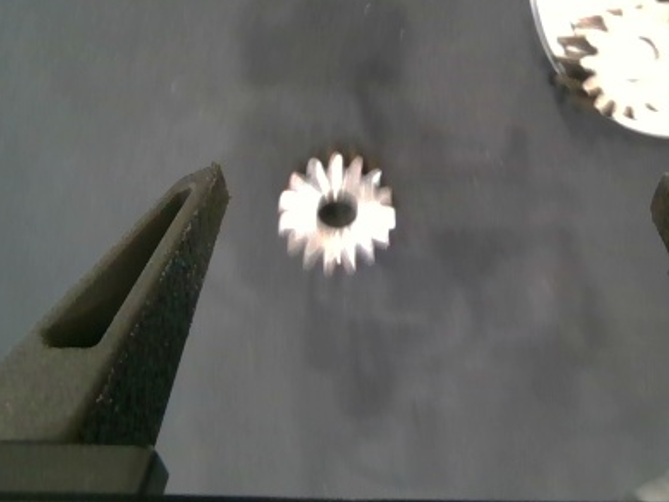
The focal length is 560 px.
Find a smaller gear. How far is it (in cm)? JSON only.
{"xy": [334, 202], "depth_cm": 20.8}
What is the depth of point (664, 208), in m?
0.119
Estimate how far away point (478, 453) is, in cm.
27.7
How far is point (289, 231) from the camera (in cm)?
20.6
